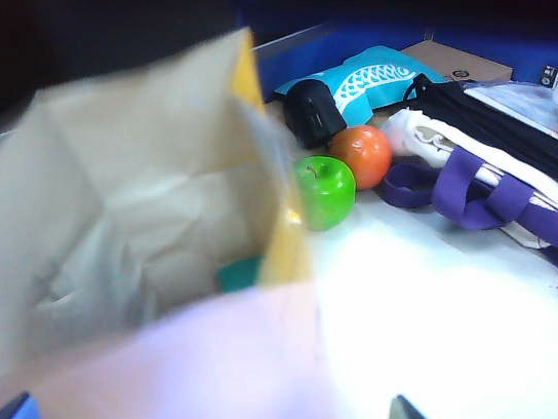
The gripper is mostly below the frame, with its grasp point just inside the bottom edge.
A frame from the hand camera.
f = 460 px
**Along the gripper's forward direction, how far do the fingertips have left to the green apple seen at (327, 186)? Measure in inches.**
14.8 inches

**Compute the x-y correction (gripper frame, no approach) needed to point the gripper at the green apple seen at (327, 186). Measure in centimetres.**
right by 8.1 centimetres and down by 13.1 centimetres

